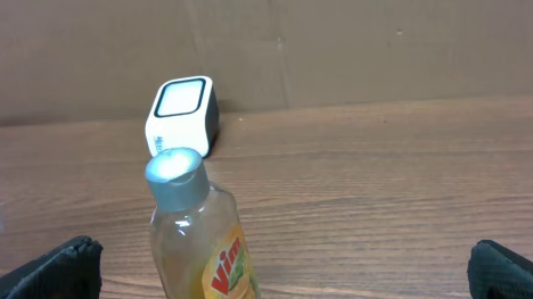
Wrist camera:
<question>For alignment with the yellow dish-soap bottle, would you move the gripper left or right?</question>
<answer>left</answer>
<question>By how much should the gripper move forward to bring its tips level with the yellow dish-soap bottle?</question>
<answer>9.3 centimetres</answer>
